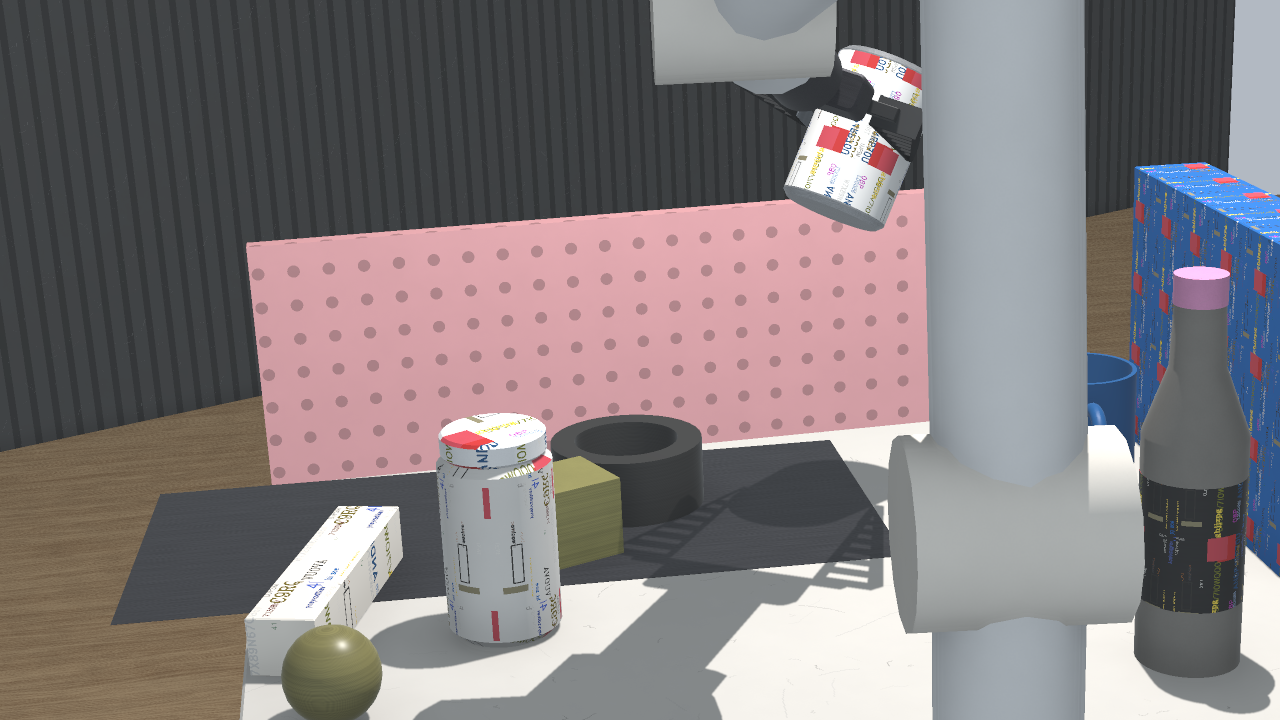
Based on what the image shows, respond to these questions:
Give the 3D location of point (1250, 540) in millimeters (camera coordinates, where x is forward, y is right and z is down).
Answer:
(1247, 404, 120)

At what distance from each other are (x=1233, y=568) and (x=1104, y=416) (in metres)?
0.23

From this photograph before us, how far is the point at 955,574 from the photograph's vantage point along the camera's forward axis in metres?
0.79

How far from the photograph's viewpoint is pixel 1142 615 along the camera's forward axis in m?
1.09

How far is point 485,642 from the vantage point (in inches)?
45.39

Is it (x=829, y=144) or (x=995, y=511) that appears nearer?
(x=995, y=511)

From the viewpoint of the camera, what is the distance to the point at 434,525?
1.36 meters

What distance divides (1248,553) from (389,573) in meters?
0.57

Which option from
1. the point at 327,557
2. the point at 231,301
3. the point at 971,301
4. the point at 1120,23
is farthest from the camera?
the point at 1120,23

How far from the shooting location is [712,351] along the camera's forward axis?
6.061 ft

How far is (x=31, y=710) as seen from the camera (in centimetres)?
301.5

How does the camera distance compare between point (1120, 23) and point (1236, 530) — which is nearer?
point (1236, 530)

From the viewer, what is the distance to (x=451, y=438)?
113.6 cm

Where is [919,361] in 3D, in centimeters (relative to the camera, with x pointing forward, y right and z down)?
(188.6, 28.0, 0.2)

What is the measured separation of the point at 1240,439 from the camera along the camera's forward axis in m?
1.04

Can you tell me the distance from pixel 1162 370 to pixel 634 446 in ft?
1.30

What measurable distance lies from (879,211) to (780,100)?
163 millimetres
